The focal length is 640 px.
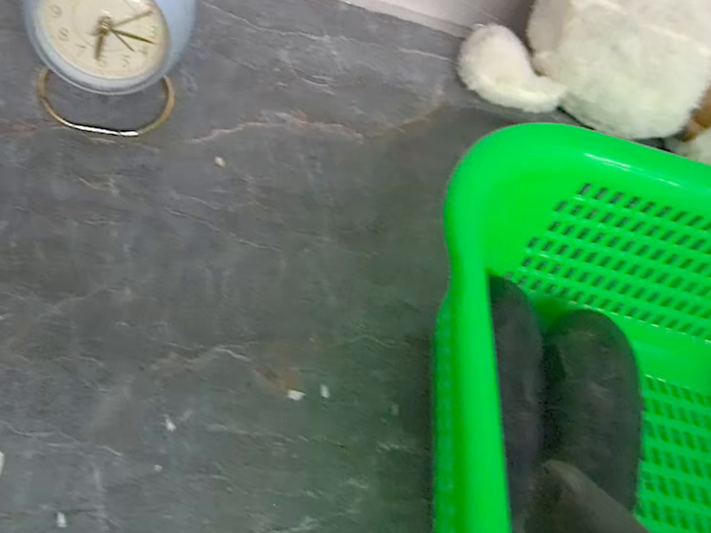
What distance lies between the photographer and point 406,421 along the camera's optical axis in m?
0.322

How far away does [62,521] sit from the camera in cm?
24.7

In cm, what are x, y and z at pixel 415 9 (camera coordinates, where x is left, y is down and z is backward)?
(-4.4, -18.7, -49.5)

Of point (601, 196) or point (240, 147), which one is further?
point (240, 147)

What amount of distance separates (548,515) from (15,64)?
1.117ft

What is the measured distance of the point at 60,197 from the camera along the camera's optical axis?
303mm

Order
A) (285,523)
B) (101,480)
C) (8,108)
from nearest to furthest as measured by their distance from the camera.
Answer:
1. (101,480)
2. (285,523)
3. (8,108)

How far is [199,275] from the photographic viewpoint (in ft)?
1.029

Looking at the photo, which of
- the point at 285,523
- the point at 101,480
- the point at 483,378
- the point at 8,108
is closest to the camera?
the point at 483,378

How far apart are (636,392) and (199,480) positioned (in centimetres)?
19.0

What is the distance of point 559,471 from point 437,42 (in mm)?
398

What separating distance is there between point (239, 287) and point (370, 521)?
0.358 ft

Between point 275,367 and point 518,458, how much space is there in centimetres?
10.3

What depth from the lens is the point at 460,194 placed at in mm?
265

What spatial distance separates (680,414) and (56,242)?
1.036 ft

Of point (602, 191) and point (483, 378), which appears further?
point (602, 191)

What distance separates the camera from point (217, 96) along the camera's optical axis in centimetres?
36.8

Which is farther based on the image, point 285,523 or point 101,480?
point 285,523

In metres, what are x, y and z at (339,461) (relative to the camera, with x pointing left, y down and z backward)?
(0.011, 0.077, -0.301)

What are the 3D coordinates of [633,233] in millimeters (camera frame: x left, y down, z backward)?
(-123, -18, -335)

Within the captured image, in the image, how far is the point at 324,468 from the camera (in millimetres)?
298

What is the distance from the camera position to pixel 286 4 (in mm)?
426

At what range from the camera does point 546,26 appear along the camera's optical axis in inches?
16.54
